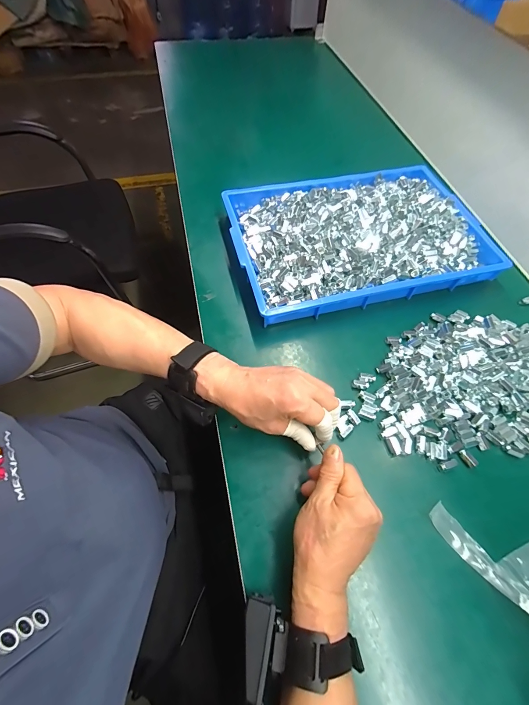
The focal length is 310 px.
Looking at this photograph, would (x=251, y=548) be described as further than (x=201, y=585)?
No

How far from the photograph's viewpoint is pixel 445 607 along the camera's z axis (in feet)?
1.05

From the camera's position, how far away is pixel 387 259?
1.610 ft

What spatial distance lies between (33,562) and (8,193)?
140.1 centimetres

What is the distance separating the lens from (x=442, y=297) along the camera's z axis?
1.706 ft

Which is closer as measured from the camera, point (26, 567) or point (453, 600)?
point (26, 567)

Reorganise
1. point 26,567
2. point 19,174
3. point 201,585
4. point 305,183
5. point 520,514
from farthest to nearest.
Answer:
point 19,174, point 305,183, point 201,585, point 520,514, point 26,567

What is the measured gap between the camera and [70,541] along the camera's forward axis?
0.821 ft

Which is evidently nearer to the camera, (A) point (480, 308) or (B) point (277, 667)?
(B) point (277, 667)

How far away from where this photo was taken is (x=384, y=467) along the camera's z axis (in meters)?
0.38

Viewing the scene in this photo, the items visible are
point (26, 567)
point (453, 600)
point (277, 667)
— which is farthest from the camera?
point (453, 600)

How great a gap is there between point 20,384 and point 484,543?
4.820 ft

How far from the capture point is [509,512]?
0.37 meters

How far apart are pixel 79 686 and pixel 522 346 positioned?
580mm

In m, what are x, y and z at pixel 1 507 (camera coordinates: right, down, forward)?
(-0.167, 0.099, 0.198)

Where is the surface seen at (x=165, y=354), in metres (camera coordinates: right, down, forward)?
(-0.113, 0.002, 0.355)

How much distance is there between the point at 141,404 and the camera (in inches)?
23.18

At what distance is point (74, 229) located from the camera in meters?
1.29

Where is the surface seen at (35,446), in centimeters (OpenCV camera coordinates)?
(-19.1, 7.9, 26.0)

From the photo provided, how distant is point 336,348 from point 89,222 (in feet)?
4.23

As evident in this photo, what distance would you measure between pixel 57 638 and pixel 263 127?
3.497ft

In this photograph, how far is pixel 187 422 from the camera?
614 millimetres

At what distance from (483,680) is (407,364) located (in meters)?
0.33
